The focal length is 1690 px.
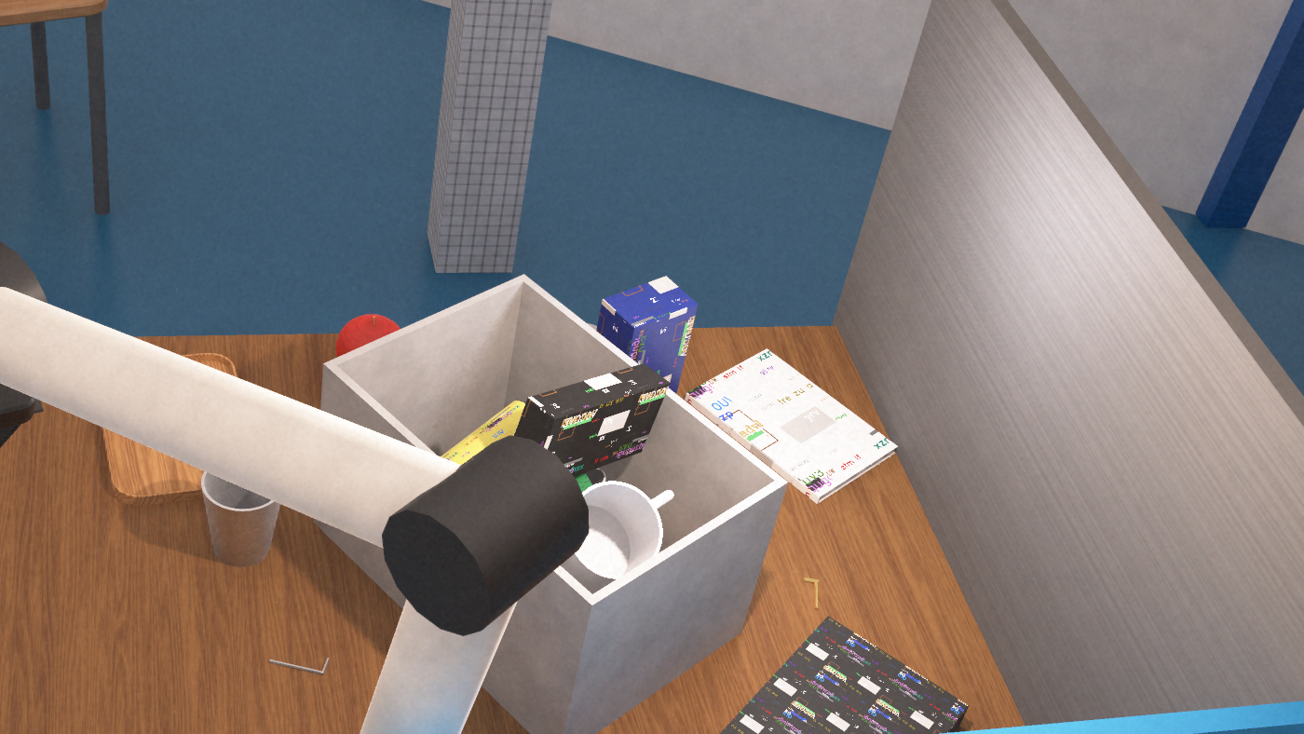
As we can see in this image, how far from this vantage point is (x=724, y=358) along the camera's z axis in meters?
2.094

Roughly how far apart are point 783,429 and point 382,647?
0.571m

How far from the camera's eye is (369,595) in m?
1.708

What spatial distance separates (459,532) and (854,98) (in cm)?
309.7

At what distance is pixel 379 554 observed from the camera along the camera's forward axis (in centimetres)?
169.4

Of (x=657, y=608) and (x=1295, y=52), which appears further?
(x=1295, y=52)

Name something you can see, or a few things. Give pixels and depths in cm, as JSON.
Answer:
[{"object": "book", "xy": [792, 425], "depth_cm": 200.2}, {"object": "mug", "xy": [617, 534], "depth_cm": 161.3}]

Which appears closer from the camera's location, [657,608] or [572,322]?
[657,608]

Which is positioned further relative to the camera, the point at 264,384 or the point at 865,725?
the point at 264,384

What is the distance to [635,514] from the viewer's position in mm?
1578

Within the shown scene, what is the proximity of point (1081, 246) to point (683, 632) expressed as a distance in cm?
53.0

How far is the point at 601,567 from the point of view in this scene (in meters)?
1.599

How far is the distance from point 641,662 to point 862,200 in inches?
89.04

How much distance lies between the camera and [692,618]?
1.636 metres

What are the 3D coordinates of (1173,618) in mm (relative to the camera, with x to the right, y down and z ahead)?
(452, 219, 1470)

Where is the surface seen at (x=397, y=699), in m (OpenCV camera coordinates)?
(-0.171, 0.223, 1.139)

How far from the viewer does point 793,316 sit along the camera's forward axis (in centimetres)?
336.0

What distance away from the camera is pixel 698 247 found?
137.10 inches
